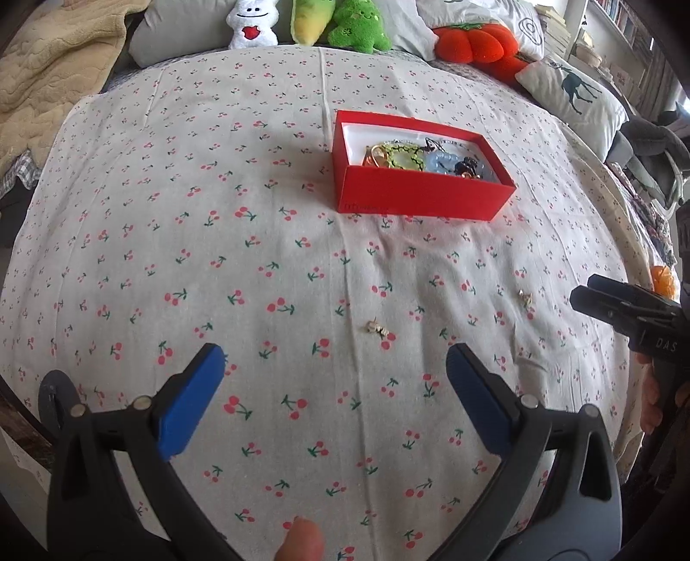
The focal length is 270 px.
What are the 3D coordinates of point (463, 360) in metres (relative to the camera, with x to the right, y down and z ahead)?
(0.049, 0.034, 0.088)

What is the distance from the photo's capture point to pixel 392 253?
0.22 metres

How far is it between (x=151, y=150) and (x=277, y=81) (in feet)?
0.72

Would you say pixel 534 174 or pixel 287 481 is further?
pixel 534 174

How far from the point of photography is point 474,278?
0.702ft

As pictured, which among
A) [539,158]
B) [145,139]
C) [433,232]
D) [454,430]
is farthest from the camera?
[539,158]

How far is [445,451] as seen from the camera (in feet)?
0.44

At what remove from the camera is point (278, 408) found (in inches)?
5.63

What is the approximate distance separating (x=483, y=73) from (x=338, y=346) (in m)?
0.95

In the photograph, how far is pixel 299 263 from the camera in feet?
0.65

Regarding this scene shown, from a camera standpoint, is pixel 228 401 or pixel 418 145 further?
pixel 418 145

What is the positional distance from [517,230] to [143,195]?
1.337ft

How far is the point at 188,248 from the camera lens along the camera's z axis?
19.1cm

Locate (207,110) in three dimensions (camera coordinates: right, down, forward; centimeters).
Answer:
(-17.8, -22.9, 29.4)

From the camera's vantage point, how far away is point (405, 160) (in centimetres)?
23.0

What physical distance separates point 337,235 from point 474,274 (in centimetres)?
12.8

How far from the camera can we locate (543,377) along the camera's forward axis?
15.8cm
